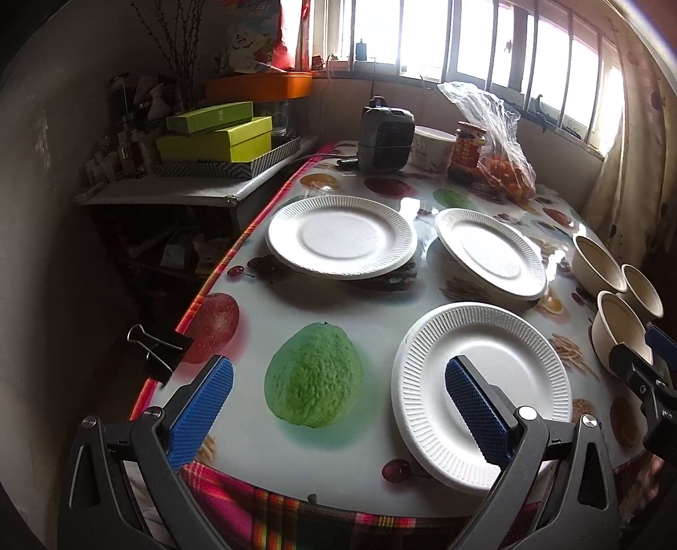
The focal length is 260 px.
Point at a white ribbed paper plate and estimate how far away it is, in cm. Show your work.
Position in the image: (328, 235)
Edges: (267, 232), (416, 242)
Size in pixels = √((416 − 267)² + (242 − 232)²) = 149 px
Physical size ≈ 16.8 cm
Distance from the camera = focal length × physical size ÷ size in pixels = 260 × 16.8 ÷ 149 = 29.3 cm
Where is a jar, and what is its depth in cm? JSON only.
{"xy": [471, 138], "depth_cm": 41.4}
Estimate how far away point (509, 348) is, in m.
0.200
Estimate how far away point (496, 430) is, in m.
0.062
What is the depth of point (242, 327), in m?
0.216
